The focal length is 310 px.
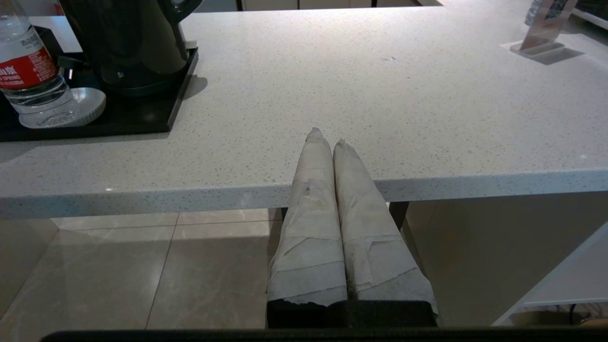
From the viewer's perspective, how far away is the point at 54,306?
1052 mm

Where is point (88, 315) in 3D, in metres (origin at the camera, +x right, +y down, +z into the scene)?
(-0.751, 0.496, 1.032)

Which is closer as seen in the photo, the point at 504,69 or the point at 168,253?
the point at 504,69

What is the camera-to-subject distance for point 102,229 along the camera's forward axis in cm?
125.8

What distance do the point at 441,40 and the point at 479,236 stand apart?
494 mm

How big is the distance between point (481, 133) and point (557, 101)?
0.161 m

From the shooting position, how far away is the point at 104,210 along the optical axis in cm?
33.7

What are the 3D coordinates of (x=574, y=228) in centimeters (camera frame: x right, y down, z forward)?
(45.0, 9.5, 50.2)

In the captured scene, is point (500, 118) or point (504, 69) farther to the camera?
point (504, 69)

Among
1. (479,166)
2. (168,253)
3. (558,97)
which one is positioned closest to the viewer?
(479,166)

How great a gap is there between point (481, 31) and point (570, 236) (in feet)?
1.371

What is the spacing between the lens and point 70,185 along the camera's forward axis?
0.324 m

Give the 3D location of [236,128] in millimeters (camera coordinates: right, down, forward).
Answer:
(-90, -57, 395)

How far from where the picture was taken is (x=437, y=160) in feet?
1.166

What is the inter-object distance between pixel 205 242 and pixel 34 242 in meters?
0.648

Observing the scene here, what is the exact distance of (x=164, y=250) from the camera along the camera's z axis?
1196 millimetres

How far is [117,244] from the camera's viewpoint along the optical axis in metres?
1.212

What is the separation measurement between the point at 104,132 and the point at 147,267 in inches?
37.16

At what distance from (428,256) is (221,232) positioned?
31.73 inches

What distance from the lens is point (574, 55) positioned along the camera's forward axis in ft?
1.757

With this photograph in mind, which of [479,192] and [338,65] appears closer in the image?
[479,192]

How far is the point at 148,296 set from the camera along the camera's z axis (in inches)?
42.42

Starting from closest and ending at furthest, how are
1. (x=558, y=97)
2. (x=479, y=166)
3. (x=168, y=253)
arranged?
(x=479, y=166), (x=558, y=97), (x=168, y=253)
